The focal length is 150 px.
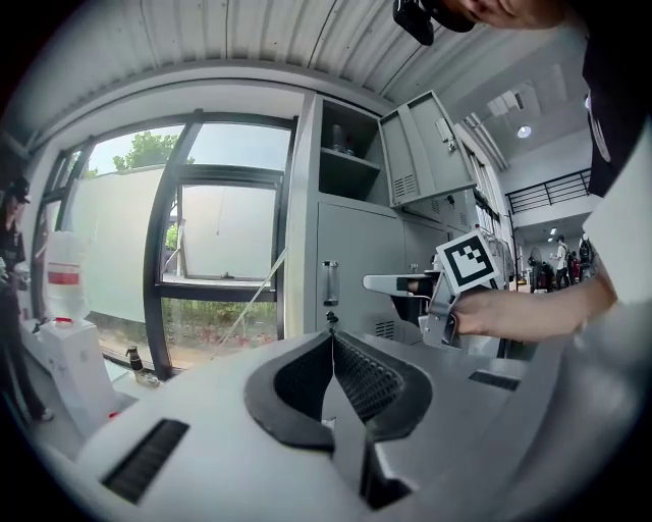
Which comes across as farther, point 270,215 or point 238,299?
point 270,215

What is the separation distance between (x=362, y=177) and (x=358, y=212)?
0.28 m

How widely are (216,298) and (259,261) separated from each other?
0.43 m

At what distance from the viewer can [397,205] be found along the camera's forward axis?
0.45 meters

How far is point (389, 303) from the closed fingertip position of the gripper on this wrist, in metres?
0.37

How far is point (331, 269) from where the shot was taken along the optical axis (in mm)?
368

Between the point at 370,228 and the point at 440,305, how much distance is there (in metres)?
0.29

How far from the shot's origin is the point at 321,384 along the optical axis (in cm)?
8.7

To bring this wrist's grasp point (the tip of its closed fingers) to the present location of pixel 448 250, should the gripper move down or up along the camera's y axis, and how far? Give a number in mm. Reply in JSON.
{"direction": "up", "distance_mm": 64}

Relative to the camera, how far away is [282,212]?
103.8cm

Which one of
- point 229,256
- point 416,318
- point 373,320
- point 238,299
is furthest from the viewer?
point 229,256

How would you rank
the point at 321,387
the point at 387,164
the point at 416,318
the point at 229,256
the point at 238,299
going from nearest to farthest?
the point at 321,387 < the point at 416,318 < the point at 387,164 < the point at 238,299 < the point at 229,256

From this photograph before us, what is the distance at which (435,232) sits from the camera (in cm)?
53.5

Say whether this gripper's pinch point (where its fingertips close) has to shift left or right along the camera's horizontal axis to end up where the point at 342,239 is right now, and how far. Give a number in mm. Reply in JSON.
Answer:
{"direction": "right", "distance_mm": 30}

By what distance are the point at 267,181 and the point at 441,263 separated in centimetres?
115.8

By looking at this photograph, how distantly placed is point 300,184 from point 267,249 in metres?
0.80

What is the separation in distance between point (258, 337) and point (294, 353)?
1433 mm

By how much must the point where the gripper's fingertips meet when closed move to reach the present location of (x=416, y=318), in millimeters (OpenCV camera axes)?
(146, 52, 126)

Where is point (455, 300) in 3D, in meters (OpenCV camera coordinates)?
(0.155, 0.051, 0.151)

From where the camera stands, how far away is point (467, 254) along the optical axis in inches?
6.00

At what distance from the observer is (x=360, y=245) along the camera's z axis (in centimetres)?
40.4

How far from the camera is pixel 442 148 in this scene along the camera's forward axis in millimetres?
331

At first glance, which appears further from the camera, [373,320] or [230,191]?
[230,191]

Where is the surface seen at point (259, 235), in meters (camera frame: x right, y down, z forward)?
(-0.526, -0.179, 1.115)

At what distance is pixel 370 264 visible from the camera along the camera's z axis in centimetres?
41.0

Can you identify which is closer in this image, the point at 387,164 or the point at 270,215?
the point at 387,164

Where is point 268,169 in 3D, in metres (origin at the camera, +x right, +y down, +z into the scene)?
(-0.440, -0.657, 1.007)
